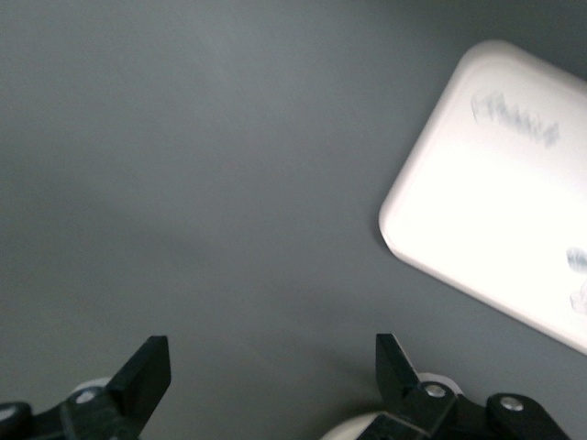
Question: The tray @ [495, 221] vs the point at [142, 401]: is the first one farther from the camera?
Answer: yes

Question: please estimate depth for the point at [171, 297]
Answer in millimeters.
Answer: approx. 392 mm

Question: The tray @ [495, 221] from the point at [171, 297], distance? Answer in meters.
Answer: approx. 0.350 m

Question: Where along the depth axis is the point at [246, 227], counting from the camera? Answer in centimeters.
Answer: approx. 37.7 cm

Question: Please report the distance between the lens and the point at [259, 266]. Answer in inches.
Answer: approx. 15.0 in

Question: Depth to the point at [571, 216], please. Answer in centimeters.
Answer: approx. 34.8 cm

